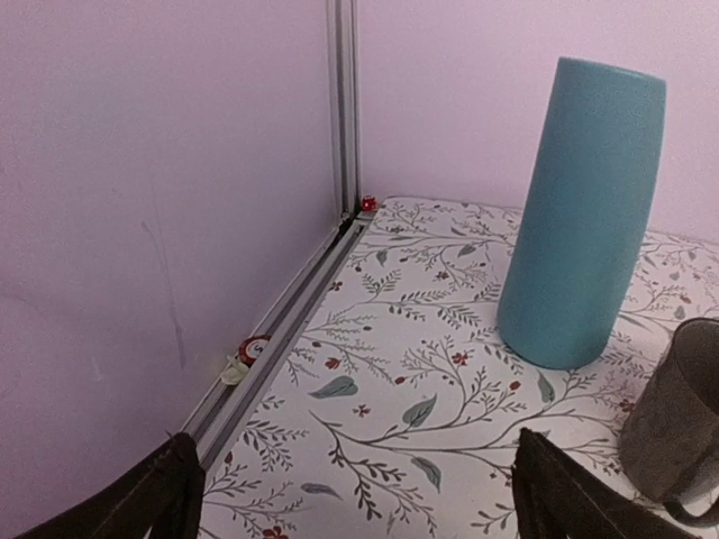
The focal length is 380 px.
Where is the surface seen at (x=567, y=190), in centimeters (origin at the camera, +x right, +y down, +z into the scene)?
(12.5, -4.4, 20.0)

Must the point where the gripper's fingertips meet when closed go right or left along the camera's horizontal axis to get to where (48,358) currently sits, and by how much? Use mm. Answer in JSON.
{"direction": "left", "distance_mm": 169}

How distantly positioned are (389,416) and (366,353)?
62 millimetres

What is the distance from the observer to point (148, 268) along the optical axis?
0.235 metres

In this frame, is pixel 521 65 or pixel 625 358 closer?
pixel 625 358

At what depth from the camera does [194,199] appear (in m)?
0.271

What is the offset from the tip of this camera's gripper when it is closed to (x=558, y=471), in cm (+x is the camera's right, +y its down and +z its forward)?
(4.5, -0.5, -2.4)

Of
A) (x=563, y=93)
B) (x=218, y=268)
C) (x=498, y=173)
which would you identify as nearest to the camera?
(x=563, y=93)

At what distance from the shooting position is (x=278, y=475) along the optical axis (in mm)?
201

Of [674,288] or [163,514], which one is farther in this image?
[674,288]

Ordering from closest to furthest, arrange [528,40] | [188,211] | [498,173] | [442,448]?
[442,448] → [188,211] → [528,40] → [498,173]

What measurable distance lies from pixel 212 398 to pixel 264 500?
0.126 meters

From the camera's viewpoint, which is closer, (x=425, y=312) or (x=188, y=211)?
(x=188, y=211)

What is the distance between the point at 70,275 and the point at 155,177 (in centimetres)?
8.8

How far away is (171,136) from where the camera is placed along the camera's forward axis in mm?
235

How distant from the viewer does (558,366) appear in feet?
0.837

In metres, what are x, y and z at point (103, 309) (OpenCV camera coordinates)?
(-0.154, 0.027, 0.198)

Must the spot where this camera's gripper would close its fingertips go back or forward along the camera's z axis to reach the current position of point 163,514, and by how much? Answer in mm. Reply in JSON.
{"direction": "back", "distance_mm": 19}

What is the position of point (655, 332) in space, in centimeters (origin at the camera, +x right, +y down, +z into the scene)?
(28.1, 6.4, 28.1)

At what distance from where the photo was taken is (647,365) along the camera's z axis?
0.820 feet

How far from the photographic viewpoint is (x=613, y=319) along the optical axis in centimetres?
24.0

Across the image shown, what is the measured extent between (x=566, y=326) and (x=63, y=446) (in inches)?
13.10

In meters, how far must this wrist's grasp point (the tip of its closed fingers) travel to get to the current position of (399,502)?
0.125

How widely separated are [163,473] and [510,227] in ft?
1.556

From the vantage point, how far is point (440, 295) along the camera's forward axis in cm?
34.8

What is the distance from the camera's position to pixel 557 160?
0.200 meters

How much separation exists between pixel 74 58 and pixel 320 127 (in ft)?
1.148
